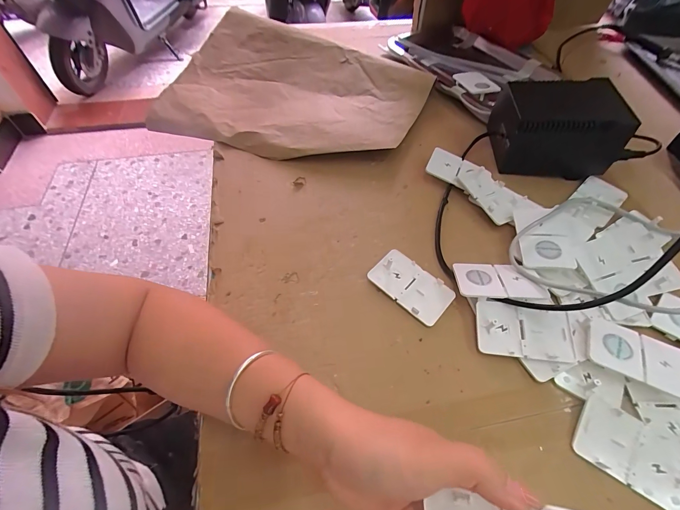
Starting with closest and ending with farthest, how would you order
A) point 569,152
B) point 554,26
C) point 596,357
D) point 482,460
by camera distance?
point 482,460
point 596,357
point 569,152
point 554,26

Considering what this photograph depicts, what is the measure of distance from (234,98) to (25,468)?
54.3cm

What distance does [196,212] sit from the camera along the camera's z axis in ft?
4.800

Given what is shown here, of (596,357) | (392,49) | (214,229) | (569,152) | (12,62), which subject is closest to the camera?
(596,357)

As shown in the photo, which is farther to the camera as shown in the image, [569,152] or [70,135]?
[70,135]

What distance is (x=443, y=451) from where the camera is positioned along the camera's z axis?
0.173 meters

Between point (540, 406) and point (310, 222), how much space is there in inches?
11.89

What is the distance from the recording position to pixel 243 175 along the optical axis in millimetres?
456

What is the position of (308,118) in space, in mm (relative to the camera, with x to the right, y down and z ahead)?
(-50, -217, 510)

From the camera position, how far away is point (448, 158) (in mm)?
447

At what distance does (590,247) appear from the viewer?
0.363 metres

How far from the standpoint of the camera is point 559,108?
16.28 inches

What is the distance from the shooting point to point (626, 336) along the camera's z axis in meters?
0.306

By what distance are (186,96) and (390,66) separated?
0.362 m

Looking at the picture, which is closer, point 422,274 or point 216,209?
point 422,274

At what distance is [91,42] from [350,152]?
7.193ft

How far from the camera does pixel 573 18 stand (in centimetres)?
77.5

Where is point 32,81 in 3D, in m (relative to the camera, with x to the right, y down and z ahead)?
(-1.629, -0.921, 1.700)

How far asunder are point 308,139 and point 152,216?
1.260 metres

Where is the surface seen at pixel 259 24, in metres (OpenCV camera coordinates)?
(-0.156, -0.449, 0.624)

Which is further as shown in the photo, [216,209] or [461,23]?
[461,23]

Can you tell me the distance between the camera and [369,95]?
1.802 feet

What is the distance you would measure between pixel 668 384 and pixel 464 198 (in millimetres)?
272
